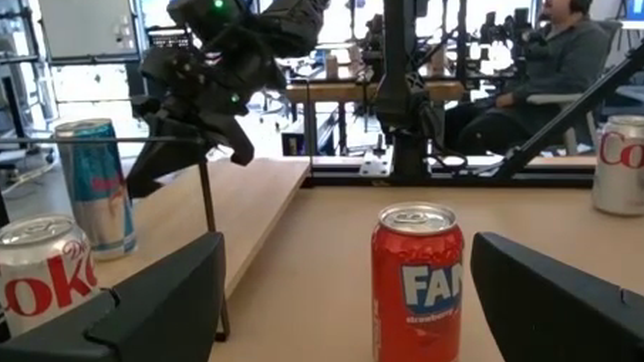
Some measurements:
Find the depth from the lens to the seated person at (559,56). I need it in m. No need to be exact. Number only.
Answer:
1.97
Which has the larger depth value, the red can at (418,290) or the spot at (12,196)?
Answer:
spot at (12,196)
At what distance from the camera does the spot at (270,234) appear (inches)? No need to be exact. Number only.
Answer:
24
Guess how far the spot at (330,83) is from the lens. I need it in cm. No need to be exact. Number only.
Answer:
210
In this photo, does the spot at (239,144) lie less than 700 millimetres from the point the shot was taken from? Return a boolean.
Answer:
True
